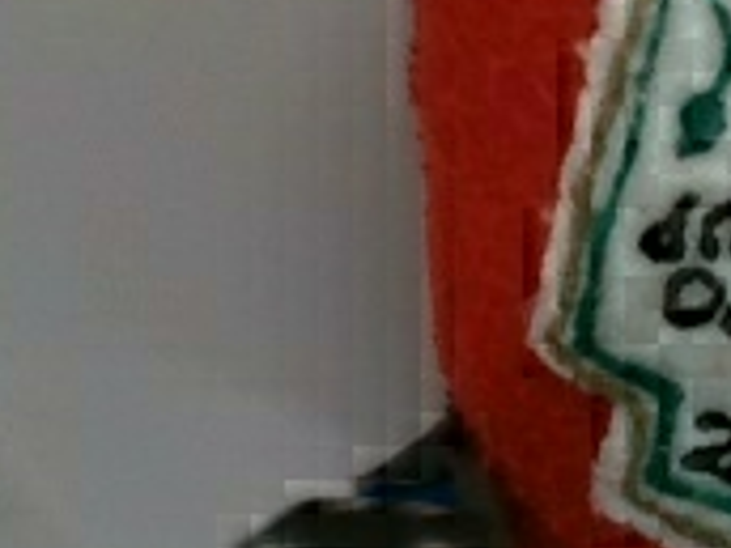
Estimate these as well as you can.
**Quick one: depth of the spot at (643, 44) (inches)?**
Close to 4.8 in.

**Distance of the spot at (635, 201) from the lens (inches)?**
It's about 4.9 in away.

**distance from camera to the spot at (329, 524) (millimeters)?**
Roughly 125 mm.

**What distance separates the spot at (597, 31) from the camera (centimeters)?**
The camera is 12.2 cm from the spot at (597, 31).

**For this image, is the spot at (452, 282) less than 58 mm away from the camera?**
no

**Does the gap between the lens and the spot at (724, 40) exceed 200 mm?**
no

